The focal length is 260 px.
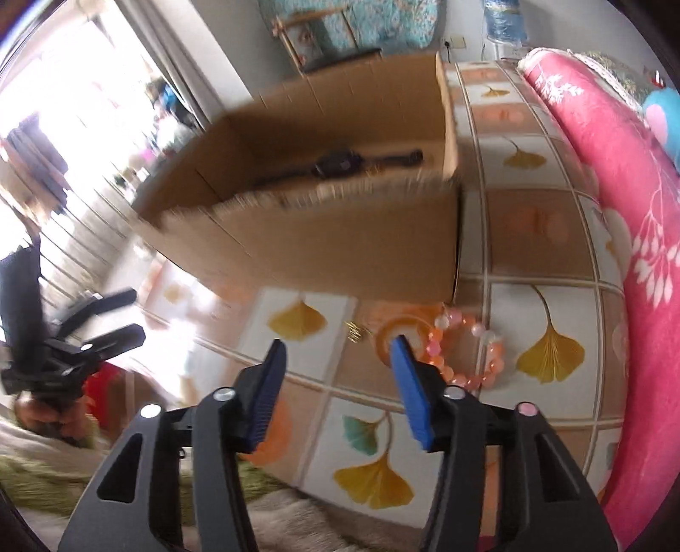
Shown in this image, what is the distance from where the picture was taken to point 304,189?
0.29 meters

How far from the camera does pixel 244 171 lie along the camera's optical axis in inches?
13.93

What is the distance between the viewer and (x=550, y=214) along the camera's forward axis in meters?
0.16

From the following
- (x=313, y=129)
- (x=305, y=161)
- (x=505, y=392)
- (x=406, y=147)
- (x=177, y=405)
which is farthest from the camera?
(x=305, y=161)

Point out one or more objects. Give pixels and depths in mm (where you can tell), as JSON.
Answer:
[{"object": "cardboard box", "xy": [340, 238], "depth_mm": 132}, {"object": "tiled cloth", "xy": [548, 297], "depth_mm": 139}, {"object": "pink bead bracelet", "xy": [470, 348]}]

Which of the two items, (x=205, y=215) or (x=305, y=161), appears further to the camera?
(x=305, y=161)

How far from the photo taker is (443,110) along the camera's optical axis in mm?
225

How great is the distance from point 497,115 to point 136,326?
1.494ft

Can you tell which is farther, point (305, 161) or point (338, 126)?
point (305, 161)

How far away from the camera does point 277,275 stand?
0.20 metres

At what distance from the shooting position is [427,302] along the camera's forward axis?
0.17m

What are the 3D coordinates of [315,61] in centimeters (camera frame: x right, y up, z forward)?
(-11.3, 119.1, 104.9)

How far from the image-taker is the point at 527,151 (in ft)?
0.67

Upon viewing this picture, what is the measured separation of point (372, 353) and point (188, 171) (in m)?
0.30

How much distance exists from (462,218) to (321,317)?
0.14 meters

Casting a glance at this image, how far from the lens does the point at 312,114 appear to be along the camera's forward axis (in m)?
0.28

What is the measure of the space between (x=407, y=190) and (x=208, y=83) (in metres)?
1.88

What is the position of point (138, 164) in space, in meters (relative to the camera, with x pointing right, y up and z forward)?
(-1.319, 0.770, 1.241)
